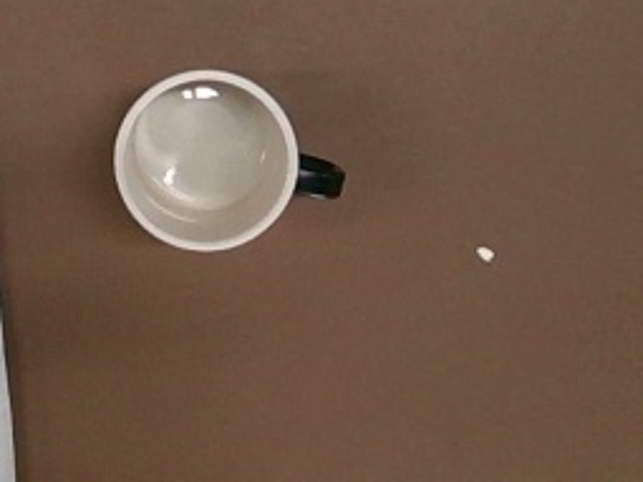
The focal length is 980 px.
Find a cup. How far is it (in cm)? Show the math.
Location: (213, 165)
Edge pixels: (176, 76), (257, 233)
Size in the image = √((257 − 176)² + (233 − 76)²) = 177 px
Real size ≈ 10.3 cm
Depth = focal length × real size / size in the image = 980 × 10.3 / 177 = 57.0 cm
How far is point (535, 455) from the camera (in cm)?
62.0
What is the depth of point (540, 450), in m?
0.62
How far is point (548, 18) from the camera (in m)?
0.58
